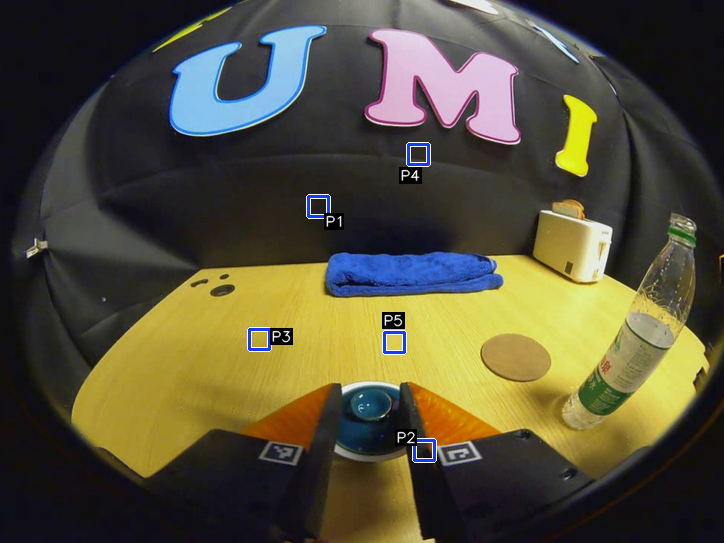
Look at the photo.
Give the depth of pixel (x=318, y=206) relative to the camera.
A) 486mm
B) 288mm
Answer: A) 486mm
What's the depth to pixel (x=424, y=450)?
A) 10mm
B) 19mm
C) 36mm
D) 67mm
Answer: D) 67mm
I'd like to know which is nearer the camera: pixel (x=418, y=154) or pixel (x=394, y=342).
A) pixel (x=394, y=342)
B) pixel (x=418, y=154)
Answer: A) pixel (x=394, y=342)
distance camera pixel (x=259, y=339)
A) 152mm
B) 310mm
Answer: B) 310mm
